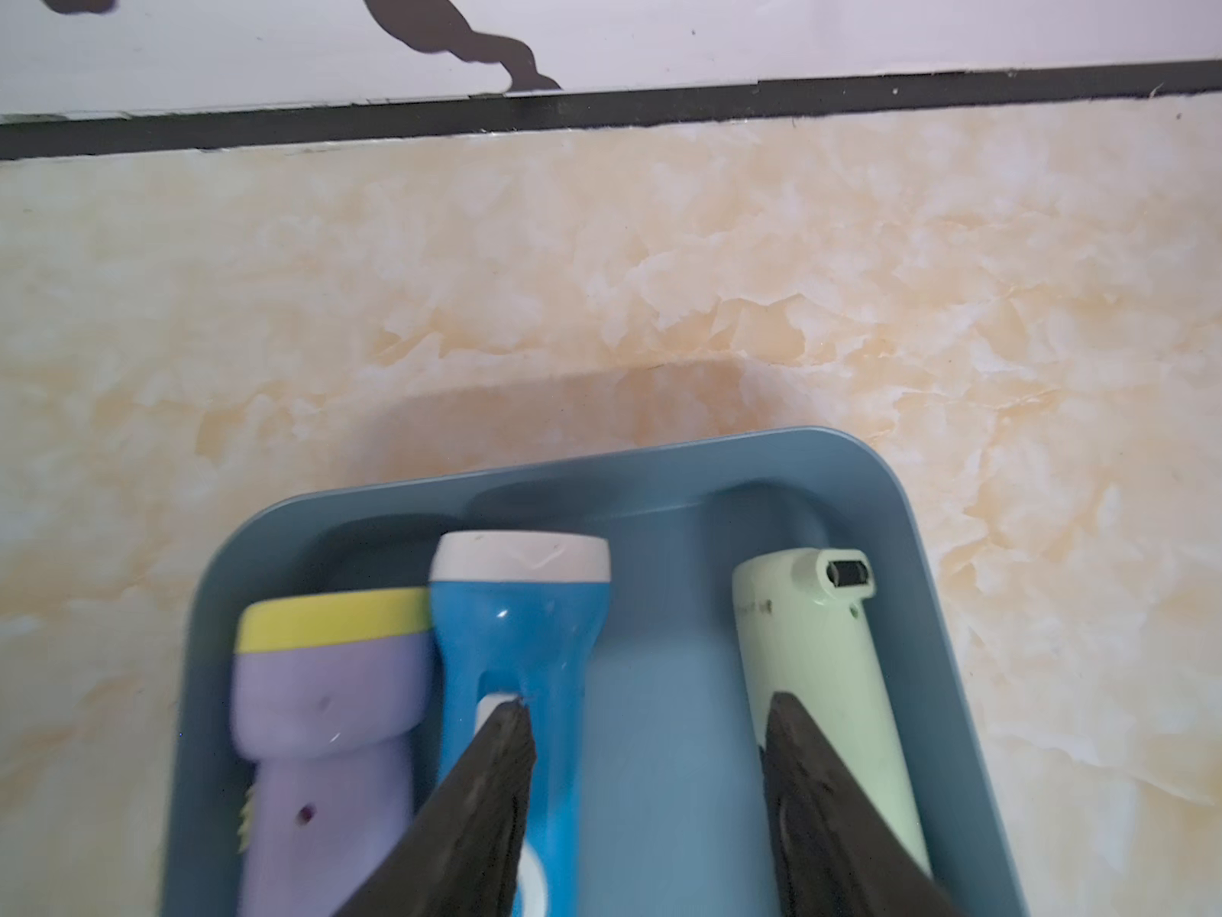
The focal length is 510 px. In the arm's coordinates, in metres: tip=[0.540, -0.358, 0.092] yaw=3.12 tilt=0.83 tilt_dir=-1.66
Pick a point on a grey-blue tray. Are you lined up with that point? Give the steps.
Grey-blue tray: pixel (692, 507)
Going straight down, the gripper lands at: (624, 702)
Offset right in the image ≈ 0.022 m
Offset up in the image ≈ 0.054 m
Image right, in the arm's axes = (cos(yaw), sin(yaw)) = (cos(3.12), sin(3.12)) = (-1.000, 0.022)
Image up, in the arm's axes = (-sin(yaw), cos(yaw)) = (-0.022, -1.000)
Move = offset right × image right + offset up × image up = 0.022 × (-1.000, 0.022) + 0.054 × (-0.022, -1.000) = (-0.023, -0.054) m
Target = tip + move = (0.540, -0.358) + (-0.023, -0.054) = (0.517, -0.412) m
Distance to move = √((-0.023)² + (-0.054)²) = 0.059 m
Lined up (within 0.02 m)? 0.059 ≥ 0.02, so no
